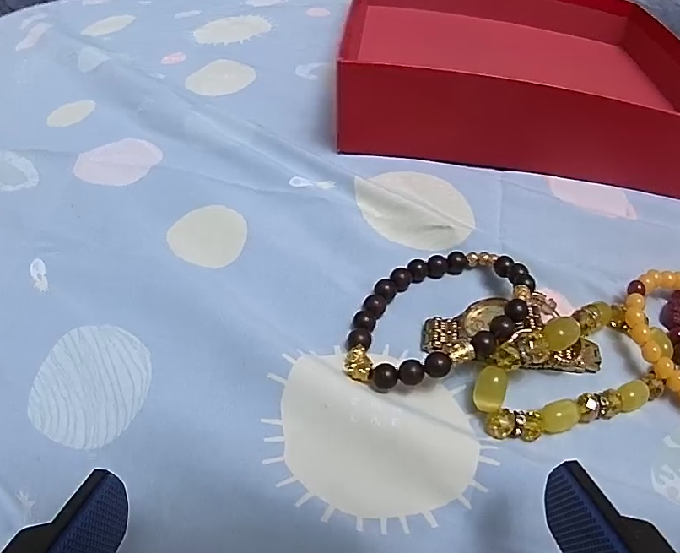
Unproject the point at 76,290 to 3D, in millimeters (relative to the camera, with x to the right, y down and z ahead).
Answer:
(-103, 4, 184)

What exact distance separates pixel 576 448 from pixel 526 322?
0.044 m

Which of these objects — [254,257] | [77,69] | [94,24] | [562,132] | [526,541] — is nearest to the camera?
[526,541]

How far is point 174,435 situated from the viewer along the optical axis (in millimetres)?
145

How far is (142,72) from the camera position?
316 mm

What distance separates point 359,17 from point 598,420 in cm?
28.8

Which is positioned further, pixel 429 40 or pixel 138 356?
pixel 429 40

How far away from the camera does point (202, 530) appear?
126mm

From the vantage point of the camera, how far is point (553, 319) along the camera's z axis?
0.157m

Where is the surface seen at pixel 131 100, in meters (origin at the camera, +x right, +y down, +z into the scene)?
(-0.126, -0.109, 0.288)

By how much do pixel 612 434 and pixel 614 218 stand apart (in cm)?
11.5

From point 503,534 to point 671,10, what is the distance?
3.554 feet

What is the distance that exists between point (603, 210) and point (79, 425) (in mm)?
236

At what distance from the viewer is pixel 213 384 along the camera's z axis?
158 millimetres

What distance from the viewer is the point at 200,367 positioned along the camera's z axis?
6.39 inches

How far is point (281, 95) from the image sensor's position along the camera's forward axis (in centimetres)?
28.8

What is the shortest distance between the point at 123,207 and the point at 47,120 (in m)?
0.126

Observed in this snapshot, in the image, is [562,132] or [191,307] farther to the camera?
[562,132]

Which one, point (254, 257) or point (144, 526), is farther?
point (254, 257)

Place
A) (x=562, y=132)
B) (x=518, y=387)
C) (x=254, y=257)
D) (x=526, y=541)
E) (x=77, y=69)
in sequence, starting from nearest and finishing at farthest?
(x=526, y=541)
(x=518, y=387)
(x=254, y=257)
(x=562, y=132)
(x=77, y=69)

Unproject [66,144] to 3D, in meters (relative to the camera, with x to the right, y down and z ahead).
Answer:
(-0.153, -0.077, 0.258)

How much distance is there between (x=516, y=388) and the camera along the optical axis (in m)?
0.160

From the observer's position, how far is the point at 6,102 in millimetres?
307
